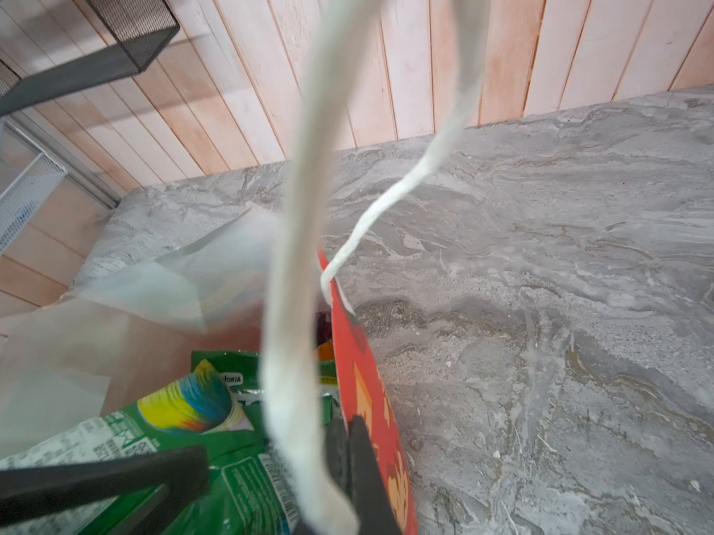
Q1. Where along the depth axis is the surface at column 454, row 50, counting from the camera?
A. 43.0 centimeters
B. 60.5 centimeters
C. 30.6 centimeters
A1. A

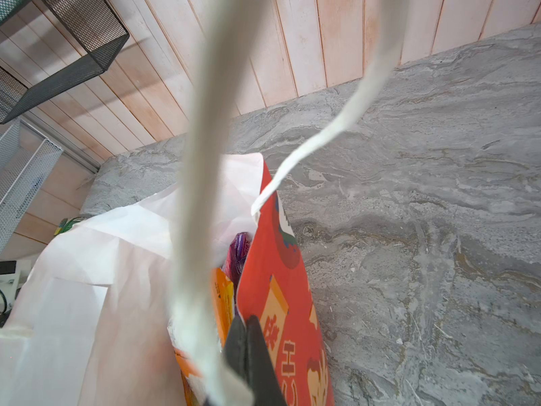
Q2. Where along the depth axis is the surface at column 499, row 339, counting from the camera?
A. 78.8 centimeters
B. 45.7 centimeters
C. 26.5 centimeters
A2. C

